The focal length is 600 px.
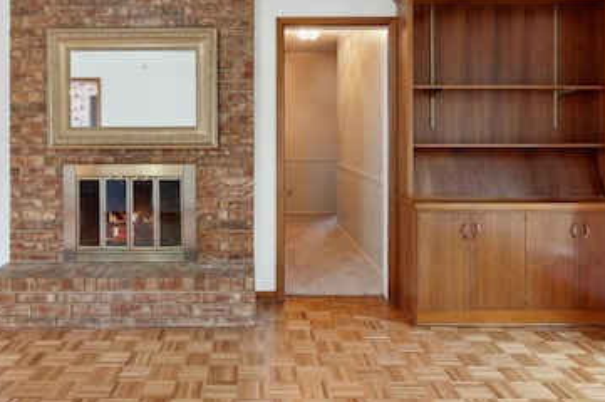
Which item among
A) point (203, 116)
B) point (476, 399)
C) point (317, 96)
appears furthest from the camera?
point (317, 96)

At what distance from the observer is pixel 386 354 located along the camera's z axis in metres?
3.55

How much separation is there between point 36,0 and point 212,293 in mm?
2524

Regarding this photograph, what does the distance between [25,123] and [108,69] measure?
735 millimetres

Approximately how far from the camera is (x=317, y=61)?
952 centimetres

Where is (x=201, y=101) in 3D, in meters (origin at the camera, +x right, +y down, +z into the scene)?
(-0.75, -0.74, 4.38)

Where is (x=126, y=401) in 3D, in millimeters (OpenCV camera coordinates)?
(-821, 926, 2803)

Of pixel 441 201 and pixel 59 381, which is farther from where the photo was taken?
pixel 441 201

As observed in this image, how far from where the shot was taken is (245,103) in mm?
4460

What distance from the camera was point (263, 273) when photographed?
4.66 metres

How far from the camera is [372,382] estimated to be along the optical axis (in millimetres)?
3127

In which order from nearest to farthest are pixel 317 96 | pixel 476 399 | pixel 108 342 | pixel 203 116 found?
pixel 476 399 < pixel 108 342 < pixel 203 116 < pixel 317 96

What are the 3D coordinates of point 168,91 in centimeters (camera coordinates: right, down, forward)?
(-100, -82, 438)

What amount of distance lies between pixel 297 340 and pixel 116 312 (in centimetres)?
122

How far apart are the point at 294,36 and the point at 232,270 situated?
4.84 metres

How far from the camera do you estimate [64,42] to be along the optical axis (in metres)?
4.27

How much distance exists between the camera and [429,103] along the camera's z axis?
14.8ft

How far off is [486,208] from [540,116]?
3.36ft

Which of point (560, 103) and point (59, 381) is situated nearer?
point (59, 381)

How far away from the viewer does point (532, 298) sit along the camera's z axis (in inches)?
162

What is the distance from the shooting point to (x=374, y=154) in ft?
18.2

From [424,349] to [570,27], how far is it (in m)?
2.60

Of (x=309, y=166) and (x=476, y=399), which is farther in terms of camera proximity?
(x=309, y=166)
